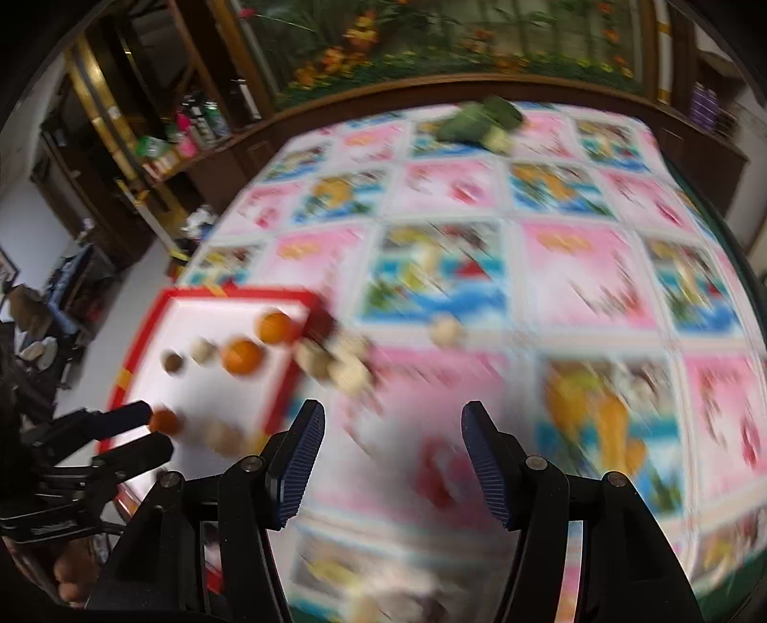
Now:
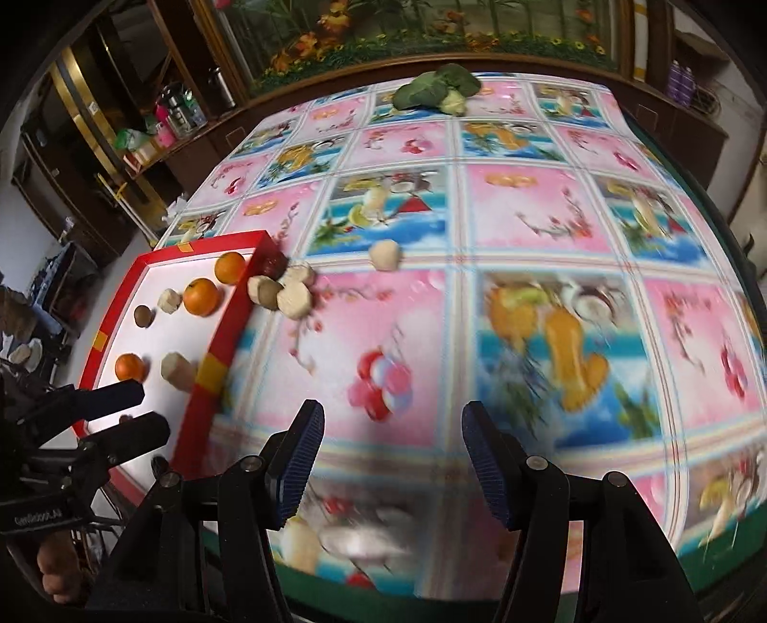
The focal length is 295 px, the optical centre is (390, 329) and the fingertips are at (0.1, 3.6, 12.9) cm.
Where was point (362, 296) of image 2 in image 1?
[422, 378]
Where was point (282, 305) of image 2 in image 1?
[334, 379]
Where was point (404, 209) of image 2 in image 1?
[458, 272]
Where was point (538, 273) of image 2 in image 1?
[591, 356]
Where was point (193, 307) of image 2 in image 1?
[233, 367]
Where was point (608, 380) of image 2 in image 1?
[644, 462]
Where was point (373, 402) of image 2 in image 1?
[435, 491]
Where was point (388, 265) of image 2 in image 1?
[449, 344]
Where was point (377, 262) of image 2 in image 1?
[438, 340]
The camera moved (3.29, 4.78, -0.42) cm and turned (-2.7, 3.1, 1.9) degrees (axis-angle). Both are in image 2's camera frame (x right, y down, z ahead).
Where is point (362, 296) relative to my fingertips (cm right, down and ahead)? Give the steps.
Match in image 1: (422, 378)
Lens distortion: small
Corrected for the turn = (422, 378) rotated by (2.7, -3.1, -1.9) degrees = (407, 363)
Disparity in y = 363 - 296 = 67 px
Pixels from centre = 363 - 329 = 34 px
Depth = (focal length * move down - pixels from centre * move ahead) / disparity = (295 * 4.78 - 34 * (-0.42)) / 67 = (1410.1 - (-14.28)) / 67 = 1424.38 / 67 = 21.3 cm
Right of the camera = (x - centre x) * depth / focal length = (362 - 390) * 21.3 / 295 = -2.0 cm
Down from the camera = (y - centre y) * depth / focal length = (296 - 329) * 21.3 / 295 = -2.4 cm
From the fingertips = (right, down, depth) - fingertips = (-2.0, -2.4, 21.3) - (0.1, 3.6, 12.9) = (-2.1, -6.0, 8.4) cm
Between the fingers? no
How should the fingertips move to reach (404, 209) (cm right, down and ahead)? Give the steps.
Match in image 1: (458, 272)
Lens distortion: too large to triangulate
Estimated depth ≈ 25.8 cm
Right of the camera ≈ 1.3 cm
Down from the camera ≈ -11.1 cm
From the fingertips = (right, down, depth) - fingertips = (1.3, -11.1, 25.8) - (0.1, 3.6, 12.9) = (1.2, -14.7, 12.9) cm
Between the fingers? no
